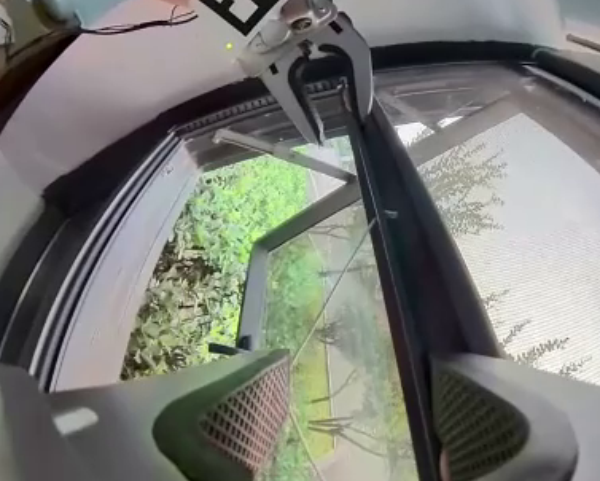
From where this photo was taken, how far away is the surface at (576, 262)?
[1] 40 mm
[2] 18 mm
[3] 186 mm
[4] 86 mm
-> [3]
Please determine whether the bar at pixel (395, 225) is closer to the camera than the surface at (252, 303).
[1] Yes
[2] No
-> [1]
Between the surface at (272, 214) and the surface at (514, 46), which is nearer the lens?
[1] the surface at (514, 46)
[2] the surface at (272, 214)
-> [1]
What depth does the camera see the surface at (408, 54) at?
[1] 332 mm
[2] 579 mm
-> [1]
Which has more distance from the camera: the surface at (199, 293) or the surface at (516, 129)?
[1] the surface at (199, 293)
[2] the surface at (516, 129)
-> [1]
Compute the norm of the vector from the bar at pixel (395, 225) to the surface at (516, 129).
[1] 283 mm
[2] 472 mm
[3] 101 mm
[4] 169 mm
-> [2]
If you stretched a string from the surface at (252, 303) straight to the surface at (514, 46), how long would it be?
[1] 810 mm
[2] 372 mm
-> [1]
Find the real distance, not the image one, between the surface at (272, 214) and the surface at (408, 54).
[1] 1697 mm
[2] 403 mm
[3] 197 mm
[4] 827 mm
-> [4]
